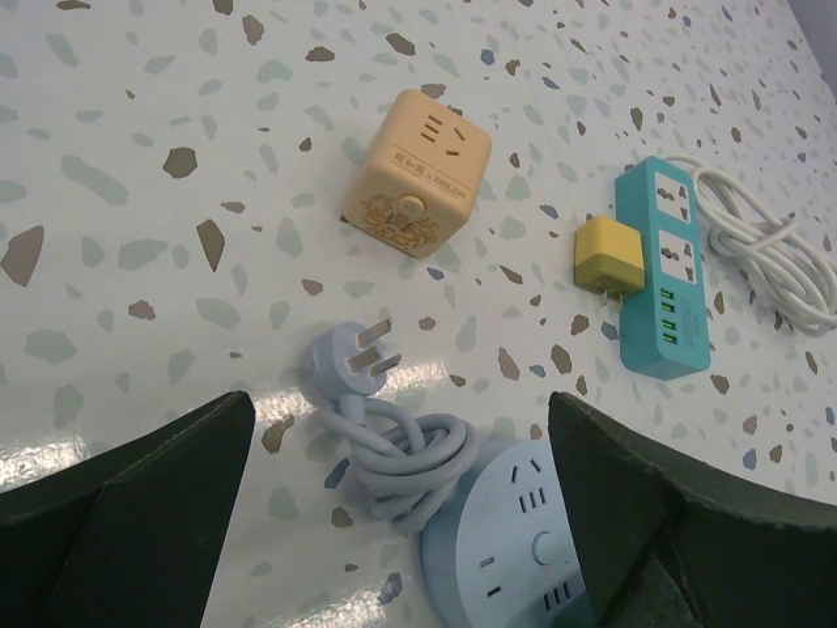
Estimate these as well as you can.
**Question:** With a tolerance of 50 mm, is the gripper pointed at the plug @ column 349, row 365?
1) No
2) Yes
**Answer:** 1) No

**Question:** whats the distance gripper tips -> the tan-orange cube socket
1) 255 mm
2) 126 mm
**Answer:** 2) 126 mm

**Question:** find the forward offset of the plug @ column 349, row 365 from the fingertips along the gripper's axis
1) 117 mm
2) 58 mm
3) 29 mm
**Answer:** 2) 58 mm

